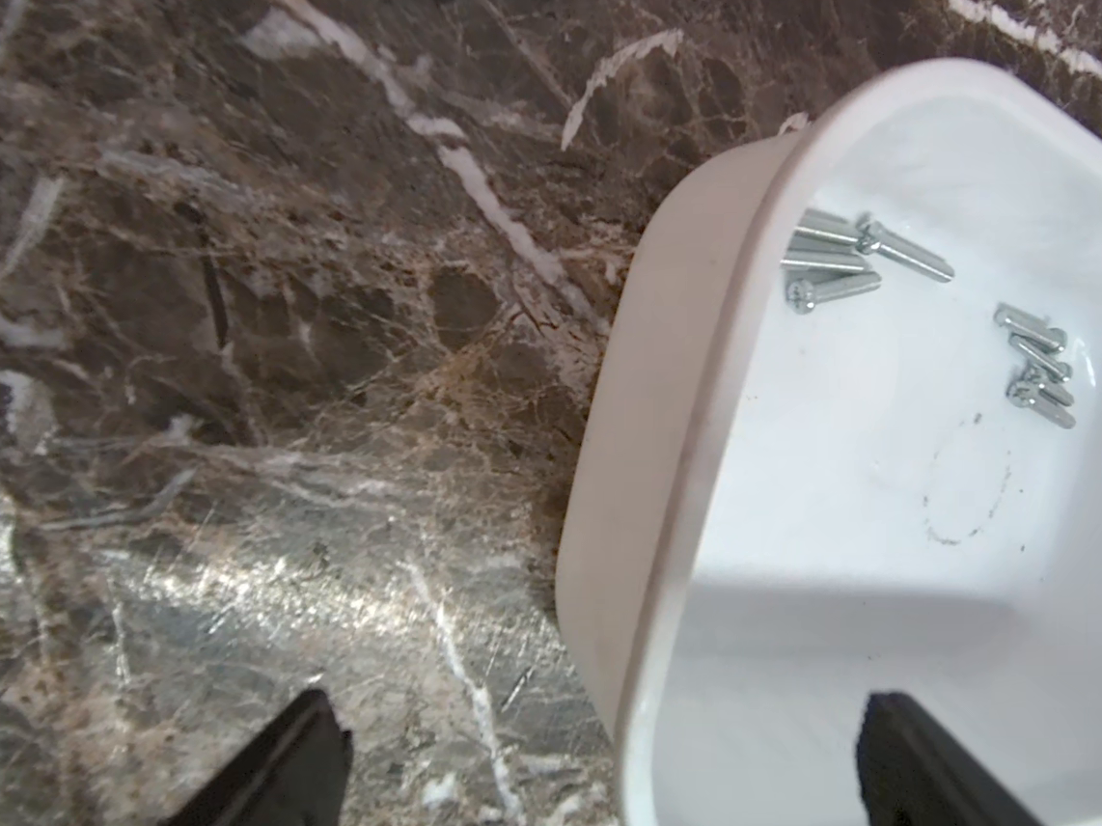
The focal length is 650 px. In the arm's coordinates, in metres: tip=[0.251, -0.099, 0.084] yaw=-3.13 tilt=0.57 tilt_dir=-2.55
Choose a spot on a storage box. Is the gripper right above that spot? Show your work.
Storage box: at (604, 483)
Where the gripper would land: (466, 532)
Gap right in the image ≈ 0.023 m
Gap up in the image ≈ 0.017 m
Image right, in the arm's axes = (cos(yaw), sin(yaw)) = (cos(-3.13), sin(-3.13)) = (-1.000, -0.012)
Image up, in the arm's axes = (-sin(yaw), cos(yaw)) = (0.012, -1.000)
Move = gap right × image right + gap up × image up = 0.023 × (-1.000, -0.012) + 0.017 × (0.012, -1.000) = (-0.023, -0.017) m
New position = tip + move = (0.251, -0.099) + (-0.023, -0.017) = (0.228, -0.116) m
Length of the move = √((-0.023)² + (-0.017)²) = 0.029 m
Lined up (within 0.02 m)? 0.029 ≥ 0.02, so no
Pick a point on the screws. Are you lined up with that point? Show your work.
Screws: at (852, 261)
Where the gripper would land: (466, 532)
Gap right in the image ≈ 0.115 m
Gap up in the image ≈ 0.060 m
Image right, in the arm's axes = (cos(yaw), sin(yaw)) = (cos(-3.13), sin(-3.13)) = (-1.000, -0.012)
Image up, in the arm's axes = (-sin(yaw), cos(yaw)) = (0.012, -1.000)
Move = gap right × image right + gap up × image up = 0.115 × (-1.000, -0.012) + 0.060 × (0.012, -1.000) = (-0.114, -0.061) m
New position = tip + move = (0.251, -0.099) + (-0.114, -0.061) = (0.137, -0.160) m
Length of the move = √((-0.114)² + (-0.061)²) = 0.129 m
Lined up (within 0.02 m)? 0.129 ≥ 0.02, so no
